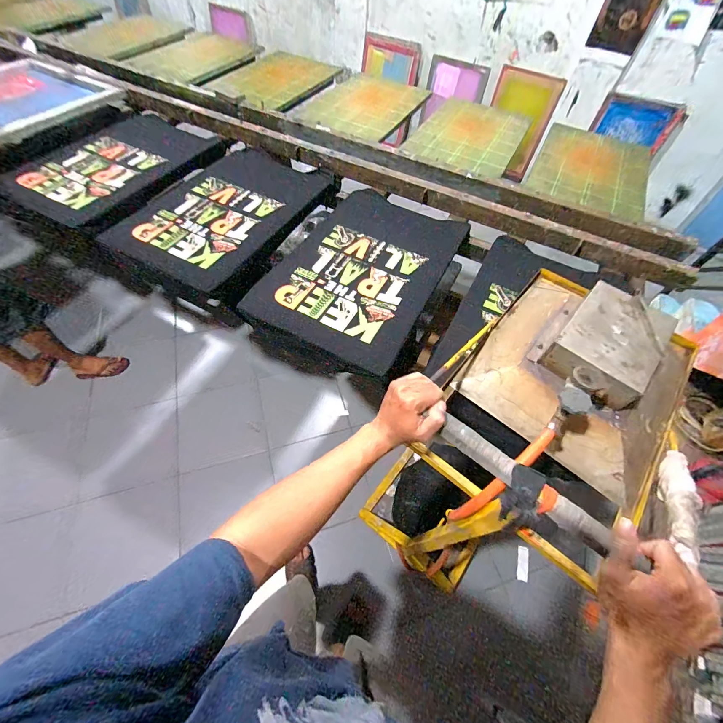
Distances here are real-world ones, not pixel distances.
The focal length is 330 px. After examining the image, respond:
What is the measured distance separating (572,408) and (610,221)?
973 mm

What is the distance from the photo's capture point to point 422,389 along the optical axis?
0.460m

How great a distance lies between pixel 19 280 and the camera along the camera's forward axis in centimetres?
137.6

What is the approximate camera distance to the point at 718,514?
1.227 metres

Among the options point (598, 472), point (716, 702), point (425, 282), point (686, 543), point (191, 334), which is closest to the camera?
point (686, 543)

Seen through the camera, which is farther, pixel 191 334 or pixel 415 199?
pixel 191 334

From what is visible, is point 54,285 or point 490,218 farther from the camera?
point 54,285

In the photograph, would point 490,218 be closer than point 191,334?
Yes

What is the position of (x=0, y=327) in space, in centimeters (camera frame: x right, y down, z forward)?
(-144.9, -13.3, 132.7)

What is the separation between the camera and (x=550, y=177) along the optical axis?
1.180m

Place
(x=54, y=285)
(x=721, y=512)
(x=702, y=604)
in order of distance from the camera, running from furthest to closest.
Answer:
(x=54, y=285), (x=721, y=512), (x=702, y=604)

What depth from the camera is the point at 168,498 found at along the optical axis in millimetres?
1352

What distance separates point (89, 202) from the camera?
1032 mm

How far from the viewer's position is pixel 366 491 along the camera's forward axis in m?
1.386

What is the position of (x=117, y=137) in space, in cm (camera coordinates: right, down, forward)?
(-91.5, -83.8, 125.2)

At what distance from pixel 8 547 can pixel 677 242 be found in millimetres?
2264

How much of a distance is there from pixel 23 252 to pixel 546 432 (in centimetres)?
234.4

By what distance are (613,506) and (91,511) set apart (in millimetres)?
1640

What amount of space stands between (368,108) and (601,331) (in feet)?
4.868

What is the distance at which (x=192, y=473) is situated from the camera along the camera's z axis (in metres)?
1.393

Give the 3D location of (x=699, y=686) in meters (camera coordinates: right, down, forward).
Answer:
(1.107, 1.064, 1.040)

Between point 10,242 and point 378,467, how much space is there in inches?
76.78

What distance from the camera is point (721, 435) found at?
4.672 feet
